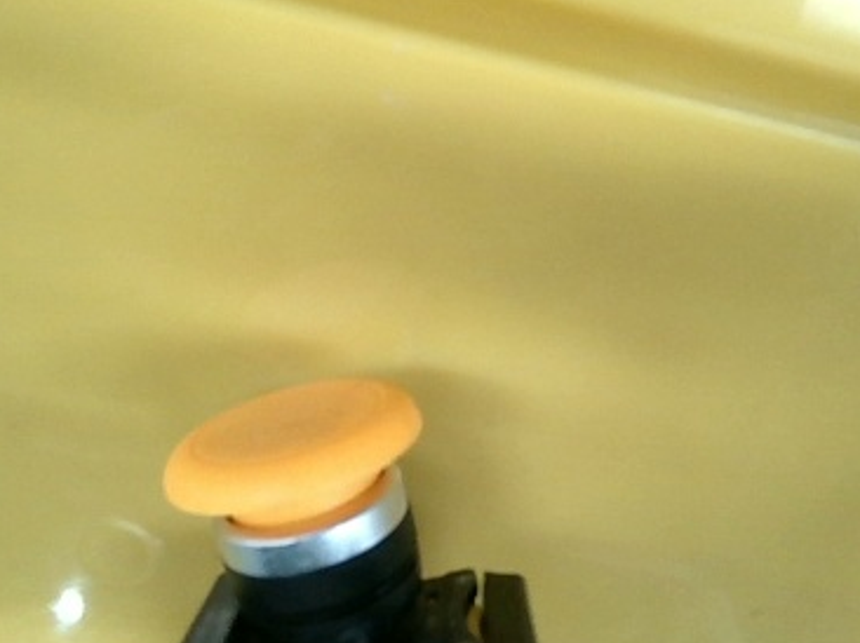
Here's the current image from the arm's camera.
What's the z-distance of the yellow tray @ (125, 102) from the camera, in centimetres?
15.3 centimetres

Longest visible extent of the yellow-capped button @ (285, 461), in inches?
1.6 inches

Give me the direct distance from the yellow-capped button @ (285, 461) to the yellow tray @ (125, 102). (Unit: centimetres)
6.8 centimetres

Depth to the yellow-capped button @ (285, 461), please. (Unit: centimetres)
13.4 centimetres

